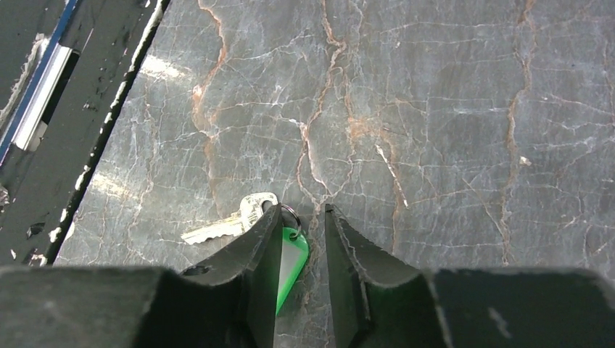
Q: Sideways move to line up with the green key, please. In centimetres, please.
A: left: 0.3 cm
